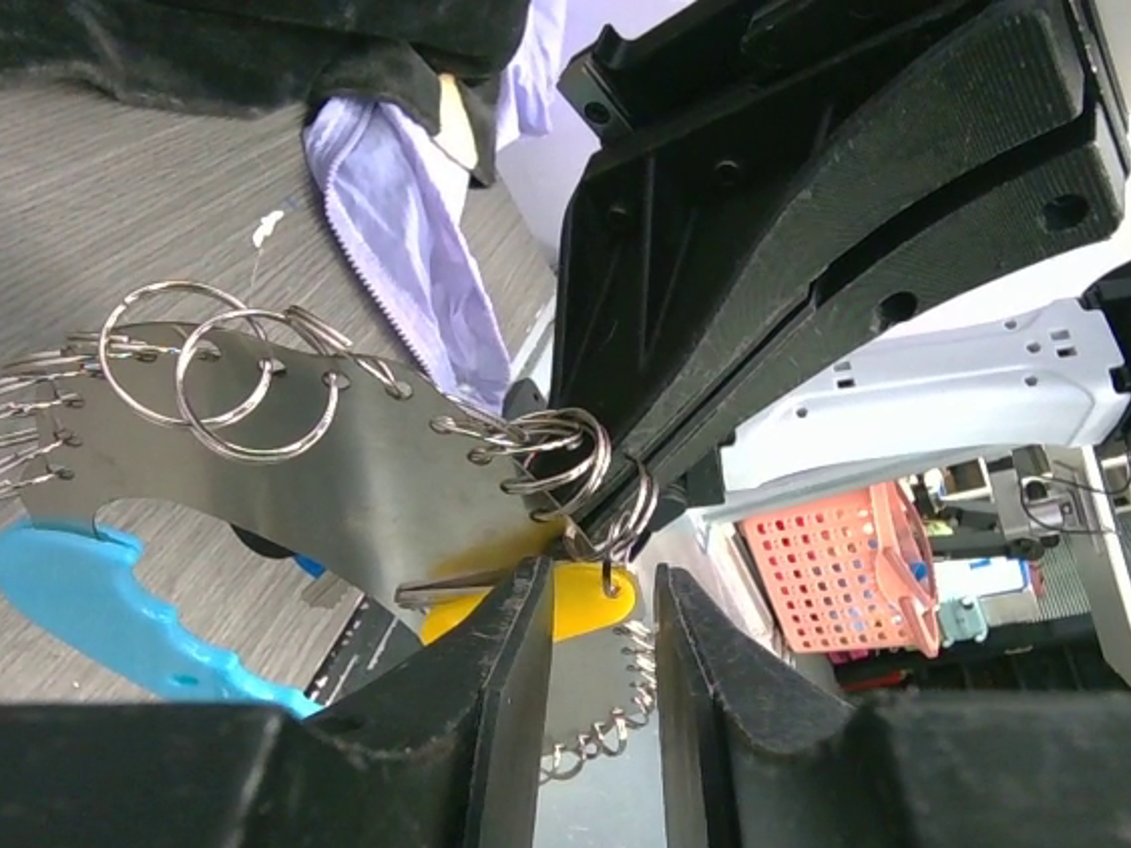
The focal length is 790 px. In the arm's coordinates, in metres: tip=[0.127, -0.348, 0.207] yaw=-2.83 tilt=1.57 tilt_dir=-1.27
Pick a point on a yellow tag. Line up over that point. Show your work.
Yellow tag: at (585, 611)
Going straight down, the gripper lands at: (223, 687)
Gap right in the picture: about 0.013 m
Gap up in the picture: about 0.001 m
Picture right, in the arm's axes = (cos(yaw), sin(yaw)) = (cos(-2.83), sin(-2.83)) = (-0.952, -0.307)
Picture up, in the arm's axes = (-sin(yaw), cos(yaw)) = (0.307, -0.952)
Move = gap right * picture right + gap up * picture up = 0.013 * (-0.952, -0.307) + 0.001 * (0.307, -0.952) = (-0.012, -0.005) m
Target = tip + move = (0.127, -0.348) + (-0.012, -0.005) = (0.115, -0.353) m
Length of the move = sqrt((-0.012)^2 + (-0.005)^2) = 0.013 m
Lined up before the move (within 0.02 m)? 0.013 < 0.02, so yes
